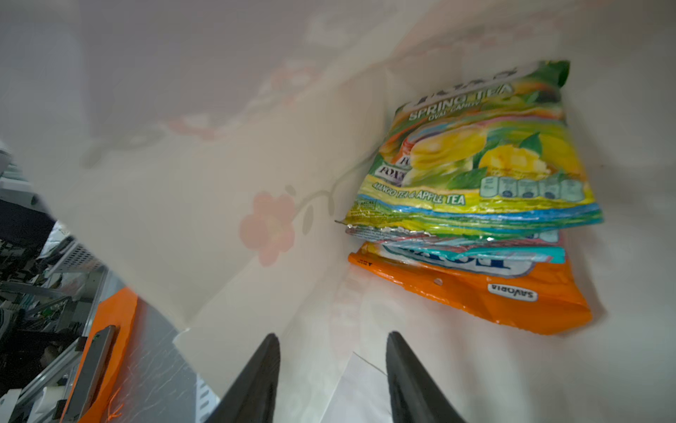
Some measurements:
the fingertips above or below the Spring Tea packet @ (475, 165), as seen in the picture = below
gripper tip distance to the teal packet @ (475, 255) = 0.109 meters
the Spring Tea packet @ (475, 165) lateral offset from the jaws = right by 0.087 meters
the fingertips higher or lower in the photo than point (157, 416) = higher
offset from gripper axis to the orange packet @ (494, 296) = right by 0.102 meters, down by 0.024 meters
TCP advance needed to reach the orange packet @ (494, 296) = 0.046 meters
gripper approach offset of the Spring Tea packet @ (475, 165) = 0.075 meters
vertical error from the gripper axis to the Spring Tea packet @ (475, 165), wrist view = up by 0.046 meters
